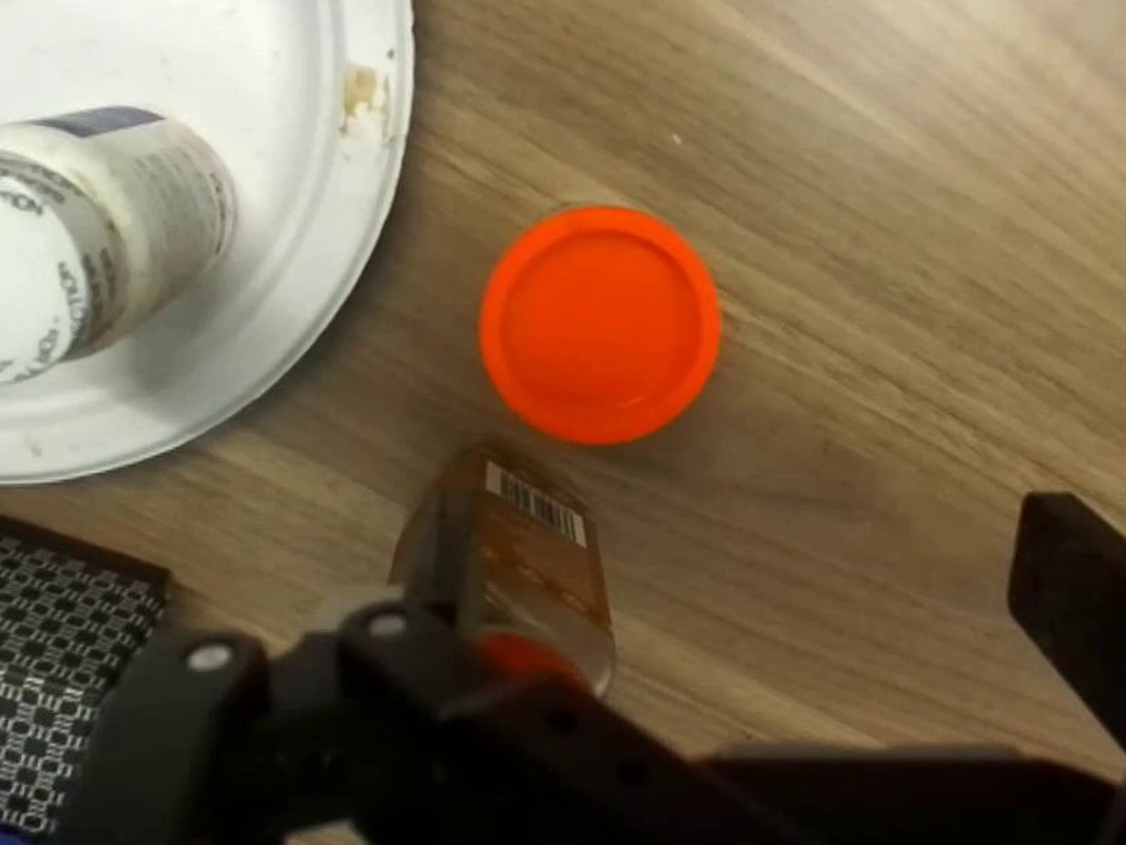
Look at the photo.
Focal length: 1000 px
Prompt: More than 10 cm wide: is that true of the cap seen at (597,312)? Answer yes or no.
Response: No.

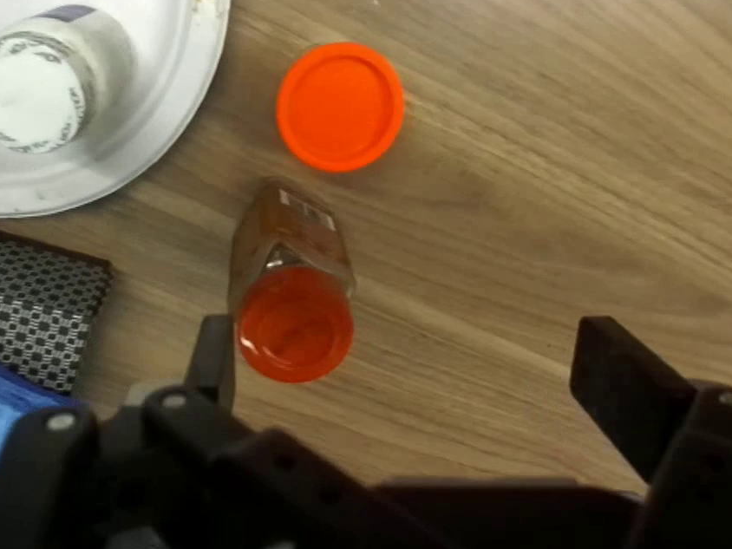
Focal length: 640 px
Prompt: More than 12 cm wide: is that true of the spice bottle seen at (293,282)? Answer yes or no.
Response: No.

